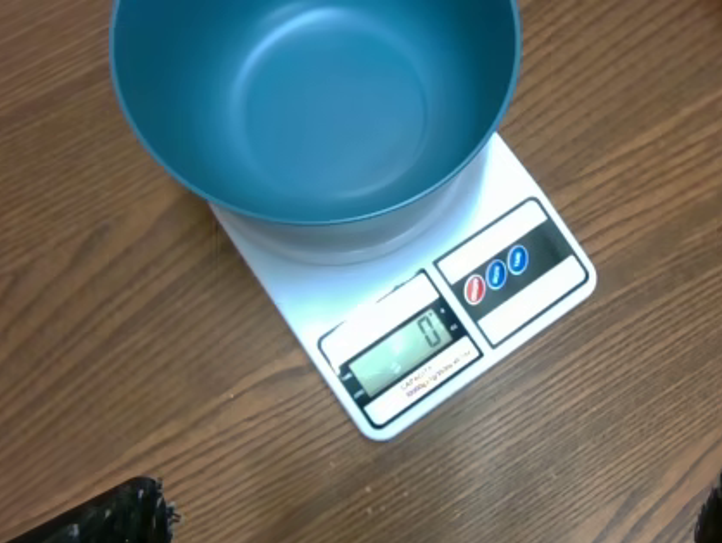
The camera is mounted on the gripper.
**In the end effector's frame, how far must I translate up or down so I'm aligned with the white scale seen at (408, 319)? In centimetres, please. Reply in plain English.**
For the arm to point straight at the white scale seen at (408, 319), its up/down shift in the end effector's frame is 6.0 cm down.

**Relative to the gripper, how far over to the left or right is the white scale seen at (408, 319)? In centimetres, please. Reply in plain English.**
The side offset from the fingertips to the white scale seen at (408, 319) works out to 1.8 cm left.

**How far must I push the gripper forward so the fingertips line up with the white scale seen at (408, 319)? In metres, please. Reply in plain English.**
The fingertips would draw level with the white scale seen at (408, 319) after a forward move of 0.191 m.

